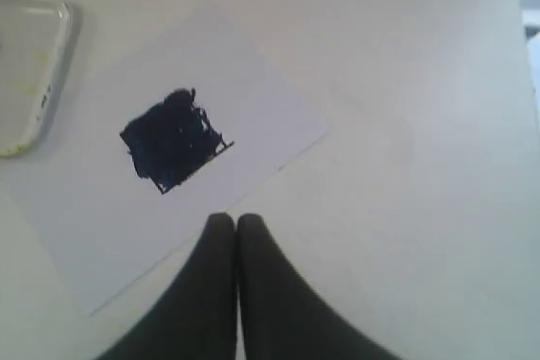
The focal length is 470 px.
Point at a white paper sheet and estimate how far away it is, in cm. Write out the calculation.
Location: (104, 222)
Edges: (38, 235), (265, 61)
Size in the image = √((265 − 38)² + (235 − 61)²) = 286 px
Actual size ≈ 28.8 cm
Distance = focal length × actual size / size in the image = 470 × 28.8 / 286 = 47.3 cm
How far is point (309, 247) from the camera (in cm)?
42.6
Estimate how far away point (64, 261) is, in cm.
42.4
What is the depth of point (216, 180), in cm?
45.6
